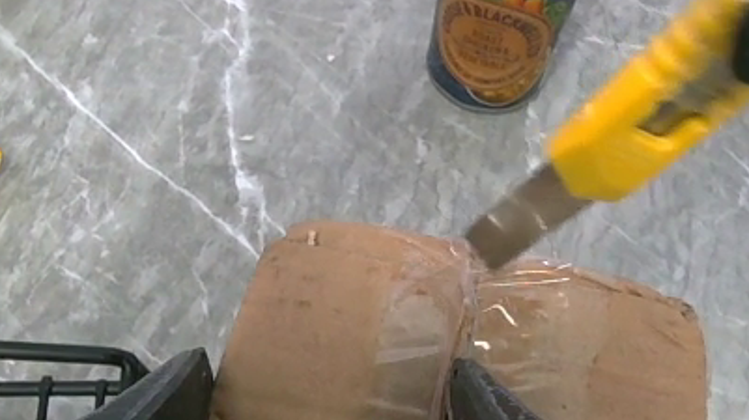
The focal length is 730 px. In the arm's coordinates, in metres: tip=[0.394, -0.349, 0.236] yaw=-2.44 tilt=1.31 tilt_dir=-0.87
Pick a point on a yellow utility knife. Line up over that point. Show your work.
Yellow utility knife: at (682, 86)
Going straight down, the gripper lands at: (329, 374)
Offset right in the picture ≈ 0.054 m
Offset up in the picture ≈ 0.028 m
Picture right, in the arm's axes = (cos(yaw), sin(yaw)) = (cos(-2.44), sin(-2.44)) = (-0.764, -0.645)
Picture up, in the arm's axes = (-sin(yaw), cos(yaw)) = (0.645, -0.764)
Move = offset right × picture right + offset up × picture up = 0.054 × (-0.764, -0.645) + 0.028 × (0.645, -0.764) = (-0.023, -0.056) m
New position = tip + move = (0.394, -0.349) + (-0.023, -0.056) = (0.371, -0.405) m
Length of the move = √((-0.023)² + (-0.056)²) = 0.061 m
Lined up to begin with (within 0.02 m)? 0.061 ≥ 0.02, so no
